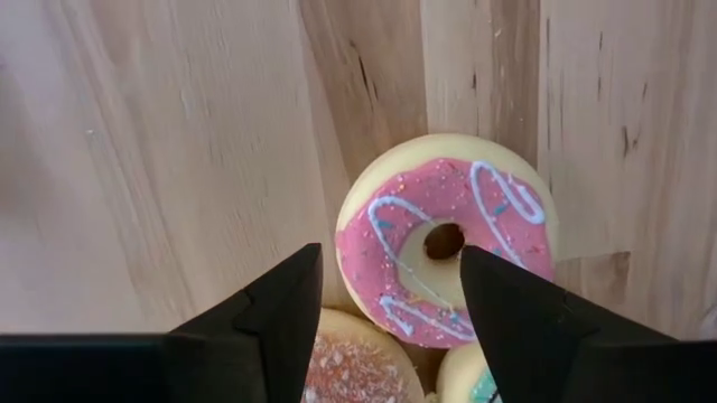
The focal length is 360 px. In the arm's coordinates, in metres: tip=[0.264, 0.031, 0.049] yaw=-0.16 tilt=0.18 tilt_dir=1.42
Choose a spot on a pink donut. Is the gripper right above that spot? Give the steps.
Pink donut: at (449, 249)
Going straight down, the gripper lands at: (390, 249)
Gap right in the picture ≈ 0.026 m
Gap up in the picture ≈ -0.006 m
Picture right, in the arm's axes = (cos(yaw), sin(yaw)) = (cos(-0.16), sin(-0.16)) = (0.987, -0.159)
Picture up, in the arm's axes = (-sin(yaw), cos(yaw)) = (0.159, 0.987)
Move = gap right × picture right + gap up × picture up = 0.026 × (0.987, -0.159) + (-0.006) × (0.159, 0.987) = (0.025, -0.010) m
Target = tip + move = (0.264, 0.031) + (0.025, -0.010) = (0.289, 0.021) m
Distance to move = √(0.025² + (-0.010)²) = 0.027 m
Lined up (within 0.02 m)? 0.027 ≥ 0.02, so no
